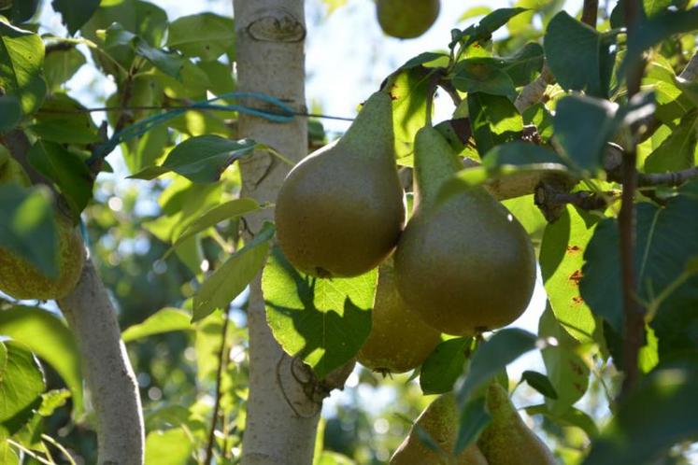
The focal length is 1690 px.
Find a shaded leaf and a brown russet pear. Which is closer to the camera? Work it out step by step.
Shaded leaf: pixel (317, 313), depth ≈ 95.3 cm
Brown russet pear: pixel (461, 250), depth ≈ 82.8 cm
Comparison: 82.8 < 95.3
Closer to the camera: brown russet pear
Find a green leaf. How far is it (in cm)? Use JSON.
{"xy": [567, 271], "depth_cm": 94.5}
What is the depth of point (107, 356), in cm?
110.6
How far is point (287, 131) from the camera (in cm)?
117.0
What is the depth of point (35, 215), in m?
0.664
